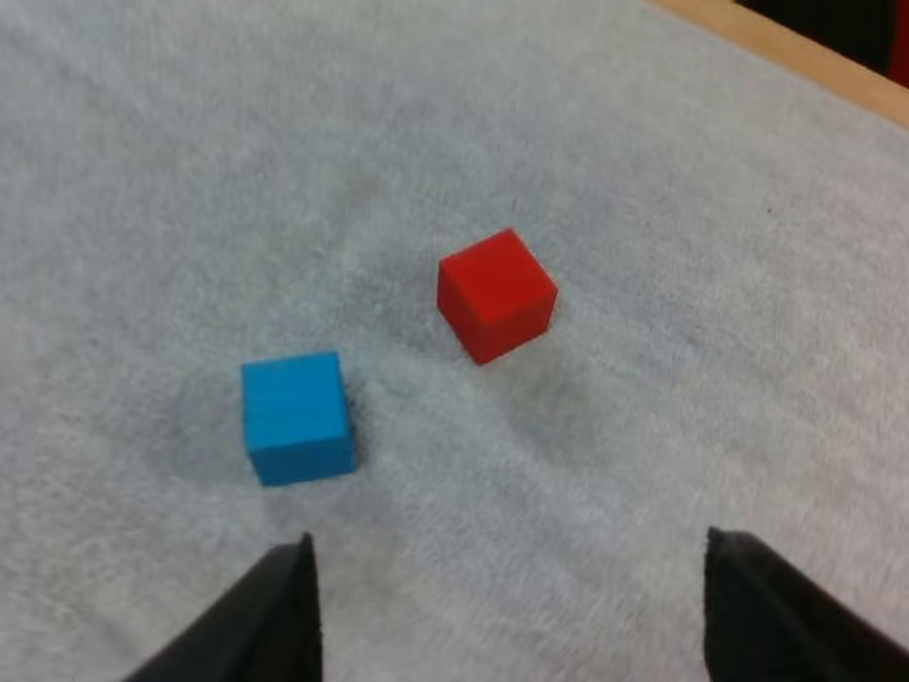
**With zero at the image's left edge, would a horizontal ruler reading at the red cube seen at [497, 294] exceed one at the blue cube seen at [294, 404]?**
yes

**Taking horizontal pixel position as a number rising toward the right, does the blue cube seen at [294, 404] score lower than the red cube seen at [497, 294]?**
yes

